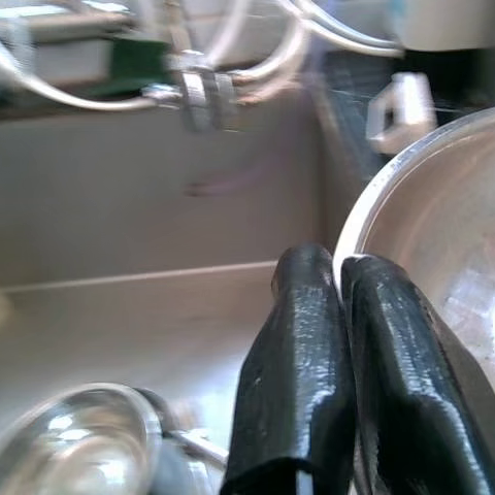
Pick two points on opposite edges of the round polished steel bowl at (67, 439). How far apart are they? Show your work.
True size: about 12.8 cm
Endpoints: (2, 439), (161, 439)
Size in pixels = 161 - 2 = 159 px
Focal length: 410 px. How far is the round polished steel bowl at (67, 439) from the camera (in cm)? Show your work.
Distance = focal length * true size / size in pixels = 410 * 12.8 / 159 = 33.0 cm
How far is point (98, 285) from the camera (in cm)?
53.1
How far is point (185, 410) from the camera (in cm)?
40.8
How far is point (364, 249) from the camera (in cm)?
10.8
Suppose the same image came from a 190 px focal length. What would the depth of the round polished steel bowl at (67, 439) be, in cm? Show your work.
Distance = focal length * true size / size in pixels = 190 * 12.8 / 159 = 15.3 cm
